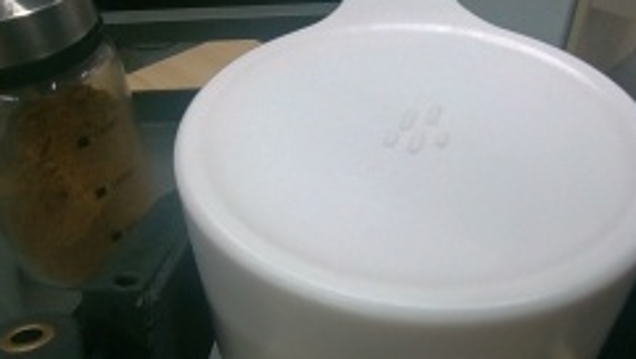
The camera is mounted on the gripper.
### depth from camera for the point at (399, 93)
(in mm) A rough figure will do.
I'd say 70 millimeters.

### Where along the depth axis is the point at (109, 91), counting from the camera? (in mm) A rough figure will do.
Looks like 187 millimeters.

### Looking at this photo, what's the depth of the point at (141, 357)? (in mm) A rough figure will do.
Roughly 69 millimeters from the viewpoint.

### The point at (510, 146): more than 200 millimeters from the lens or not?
no

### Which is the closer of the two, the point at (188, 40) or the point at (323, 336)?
It looks like the point at (323, 336) is nearer.

